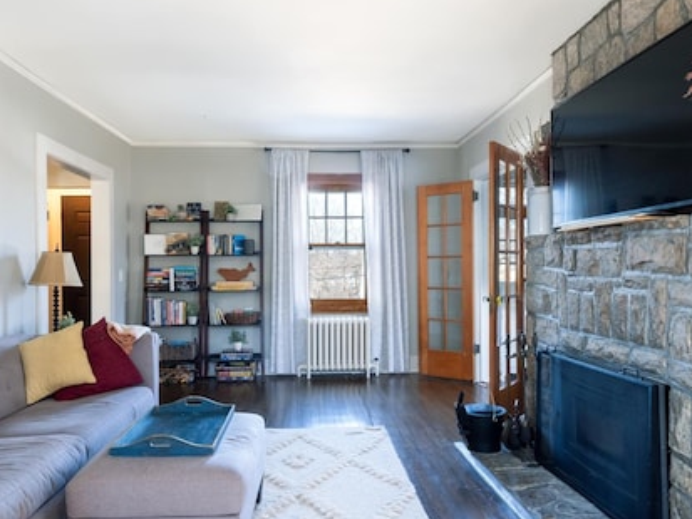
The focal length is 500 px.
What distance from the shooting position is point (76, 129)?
13.9ft

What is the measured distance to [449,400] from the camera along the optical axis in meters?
4.59

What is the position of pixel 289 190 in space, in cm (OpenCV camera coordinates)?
(-65, -78, 557)

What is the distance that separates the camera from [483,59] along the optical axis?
3462 millimetres

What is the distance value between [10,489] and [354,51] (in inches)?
116

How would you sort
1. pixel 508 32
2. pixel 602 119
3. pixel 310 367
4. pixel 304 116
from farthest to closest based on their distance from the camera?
pixel 310 367, pixel 304 116, pixel 508 32, pixel 602 119

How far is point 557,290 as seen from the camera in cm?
307

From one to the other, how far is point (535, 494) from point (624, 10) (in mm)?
2557

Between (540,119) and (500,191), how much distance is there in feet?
2.10

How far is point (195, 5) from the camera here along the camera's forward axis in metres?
2.65

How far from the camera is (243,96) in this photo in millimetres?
4056

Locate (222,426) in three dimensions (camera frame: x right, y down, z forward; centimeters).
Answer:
(-58, 77, 225)

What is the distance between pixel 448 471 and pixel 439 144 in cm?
388

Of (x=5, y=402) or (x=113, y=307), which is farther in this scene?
(x=113, y=307)

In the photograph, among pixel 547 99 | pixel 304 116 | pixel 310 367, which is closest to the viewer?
pixel 547 99

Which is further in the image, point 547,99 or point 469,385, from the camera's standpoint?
point 469,385

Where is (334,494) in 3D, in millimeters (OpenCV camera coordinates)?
(-70, 1279, 2693)

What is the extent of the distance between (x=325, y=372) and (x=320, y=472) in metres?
2.57

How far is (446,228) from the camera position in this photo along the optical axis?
5653 mm

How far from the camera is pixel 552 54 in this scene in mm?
3391

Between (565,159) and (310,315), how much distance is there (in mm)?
3420

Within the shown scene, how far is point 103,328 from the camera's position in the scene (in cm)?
328

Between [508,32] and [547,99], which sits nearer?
[508,32]
